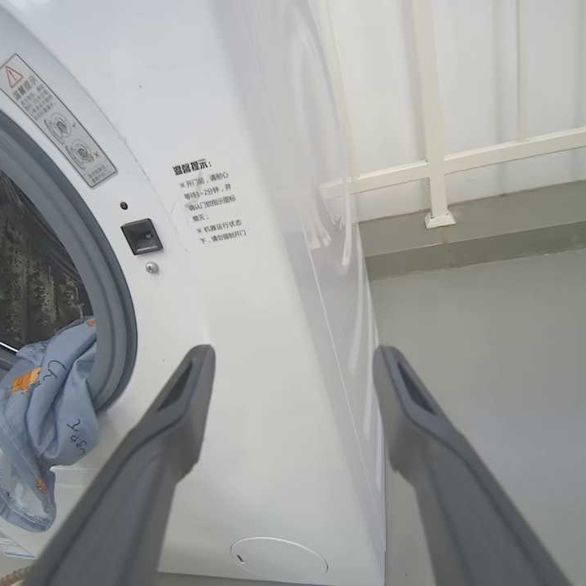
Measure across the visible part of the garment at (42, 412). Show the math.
True size: about 15.9 cm
Edges: (31, 530), (50, 339)
Apparent size = sqrt((50 - 31)^2 + (530 - 339)^2) = 192 px
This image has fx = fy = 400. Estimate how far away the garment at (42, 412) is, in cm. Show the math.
Distance from the camera = focal length * true size / apparent size = 400 * 15.9 / 192 = 33.1 cm
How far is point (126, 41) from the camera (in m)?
0.175
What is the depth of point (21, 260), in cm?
59.6
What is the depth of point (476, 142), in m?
0.857
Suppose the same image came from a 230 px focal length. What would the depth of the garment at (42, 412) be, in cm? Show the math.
Distance from the camera = focal length * true size / apparent size = 230 * 15.9 / 192 = 19.0 cm
